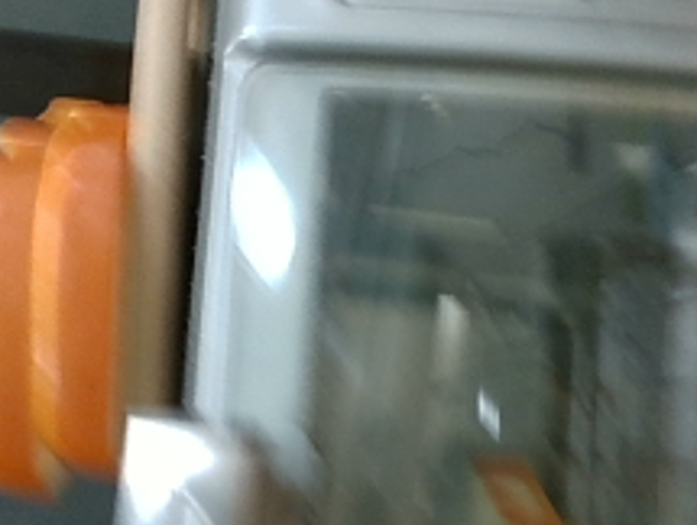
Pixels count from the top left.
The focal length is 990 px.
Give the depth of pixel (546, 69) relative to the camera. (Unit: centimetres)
About 21.7 centimetres.

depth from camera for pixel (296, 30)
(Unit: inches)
Roughly 8.7 inches from the viewpoint.

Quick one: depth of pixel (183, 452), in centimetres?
16.2 centimetres, roughly.

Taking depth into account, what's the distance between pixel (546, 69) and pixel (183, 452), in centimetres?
They're about 11.5 centimetres apart.

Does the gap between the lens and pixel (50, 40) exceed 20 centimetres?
Yes.

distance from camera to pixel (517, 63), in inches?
About 8.5 inches from the camera.

